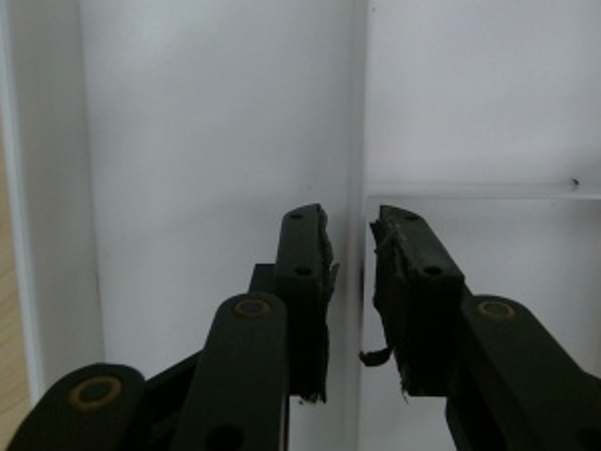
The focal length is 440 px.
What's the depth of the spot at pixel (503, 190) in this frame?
11.9 centimeters.
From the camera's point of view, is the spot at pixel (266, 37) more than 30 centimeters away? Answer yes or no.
No.
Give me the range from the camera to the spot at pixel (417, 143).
12.0 centimeters.
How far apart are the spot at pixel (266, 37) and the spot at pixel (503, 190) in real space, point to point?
7.7 centimeters.
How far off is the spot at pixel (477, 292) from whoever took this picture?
12.7 centimeters.
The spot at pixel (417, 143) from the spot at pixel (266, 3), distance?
5.5 centimeters.
